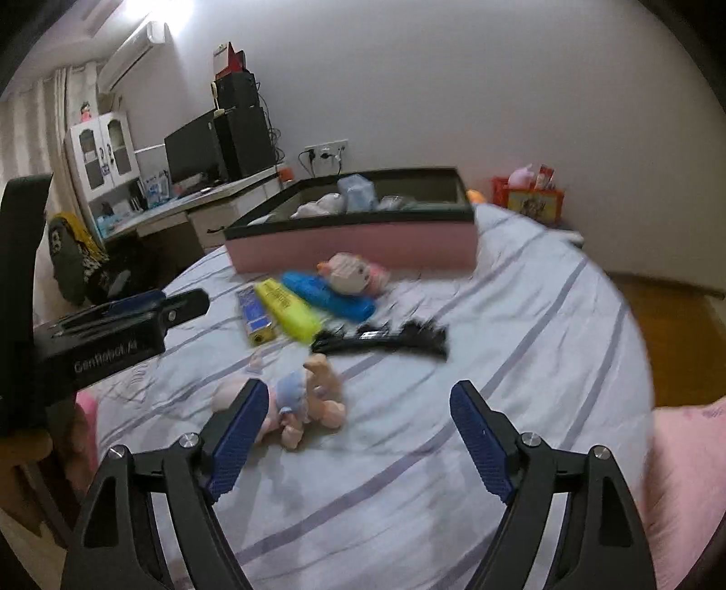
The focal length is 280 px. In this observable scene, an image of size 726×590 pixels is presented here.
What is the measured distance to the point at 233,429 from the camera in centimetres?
7.3

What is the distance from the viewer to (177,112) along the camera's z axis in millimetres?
1270

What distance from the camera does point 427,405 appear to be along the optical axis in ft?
0.463

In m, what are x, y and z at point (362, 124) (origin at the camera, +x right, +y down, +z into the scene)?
(0.029, -0.934, 1.176)

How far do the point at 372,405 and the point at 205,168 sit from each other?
1744 millimetres

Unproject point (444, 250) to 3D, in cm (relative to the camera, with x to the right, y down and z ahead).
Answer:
(8.1, -5.6, 24.4)

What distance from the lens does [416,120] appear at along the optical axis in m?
1.100

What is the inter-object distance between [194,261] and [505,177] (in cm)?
235.8

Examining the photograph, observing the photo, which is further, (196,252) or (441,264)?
(196,252)

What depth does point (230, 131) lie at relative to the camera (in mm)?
1011

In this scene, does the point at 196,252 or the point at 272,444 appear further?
the point at 196,252

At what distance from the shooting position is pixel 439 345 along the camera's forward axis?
0.551 feet

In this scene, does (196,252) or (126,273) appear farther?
(196,252)

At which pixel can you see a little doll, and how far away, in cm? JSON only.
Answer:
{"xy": [300, 404], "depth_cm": 13.0}

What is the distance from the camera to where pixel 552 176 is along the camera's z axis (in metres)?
1.041

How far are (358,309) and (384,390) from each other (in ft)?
0.243

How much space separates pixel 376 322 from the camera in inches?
8.11

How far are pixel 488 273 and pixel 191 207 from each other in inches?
51.49
